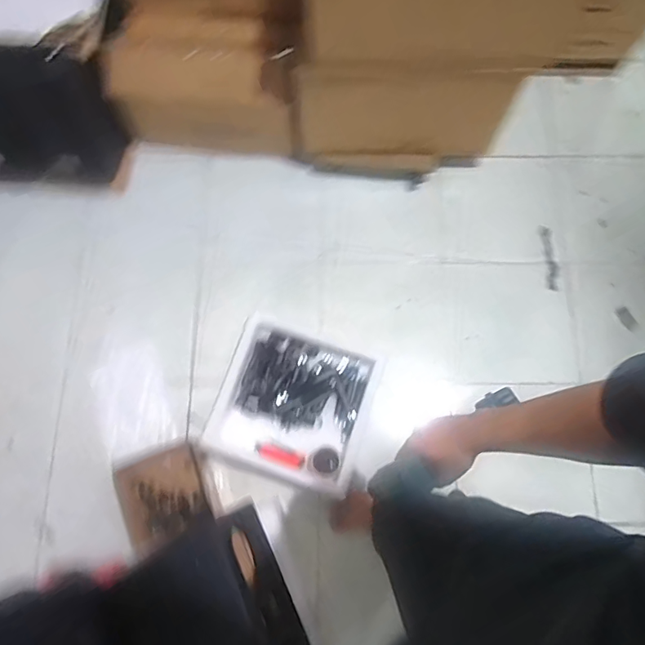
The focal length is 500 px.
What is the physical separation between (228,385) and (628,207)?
4.740 feet

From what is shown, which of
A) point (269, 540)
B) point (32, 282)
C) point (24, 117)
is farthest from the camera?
point (32, 282)

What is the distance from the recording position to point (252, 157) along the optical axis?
1.769 meters

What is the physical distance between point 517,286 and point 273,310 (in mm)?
812

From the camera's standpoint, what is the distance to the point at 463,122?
5.367 ft

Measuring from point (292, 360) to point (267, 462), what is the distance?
31.0 centimetres

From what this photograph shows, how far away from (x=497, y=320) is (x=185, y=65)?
4.286ft

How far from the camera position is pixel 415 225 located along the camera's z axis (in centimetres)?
176.9

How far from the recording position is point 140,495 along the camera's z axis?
4.622ft

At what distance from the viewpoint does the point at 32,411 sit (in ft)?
5.104

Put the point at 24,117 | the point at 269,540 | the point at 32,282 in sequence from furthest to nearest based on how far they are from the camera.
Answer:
the point at 32,282
the point at 24,117
the point at 269,540

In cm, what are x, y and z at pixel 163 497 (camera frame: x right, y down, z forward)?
(-45.6, 50.3, 142.5)

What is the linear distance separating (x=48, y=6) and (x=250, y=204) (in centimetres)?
77.3

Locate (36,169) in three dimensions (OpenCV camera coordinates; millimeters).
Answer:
(-928, -496, 1609)

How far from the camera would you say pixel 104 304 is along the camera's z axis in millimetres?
1642

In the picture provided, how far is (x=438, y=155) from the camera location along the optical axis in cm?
169.6

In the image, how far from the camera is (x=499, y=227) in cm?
171.1

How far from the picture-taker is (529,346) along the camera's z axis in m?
1.575

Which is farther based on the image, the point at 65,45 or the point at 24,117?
the point at 24,117

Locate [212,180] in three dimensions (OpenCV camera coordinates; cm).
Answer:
(-38.6, -50.1, 174.6)

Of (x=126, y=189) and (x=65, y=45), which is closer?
(x=65, y=45)

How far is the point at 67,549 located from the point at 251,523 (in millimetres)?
627

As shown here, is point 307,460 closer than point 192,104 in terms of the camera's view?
Yes
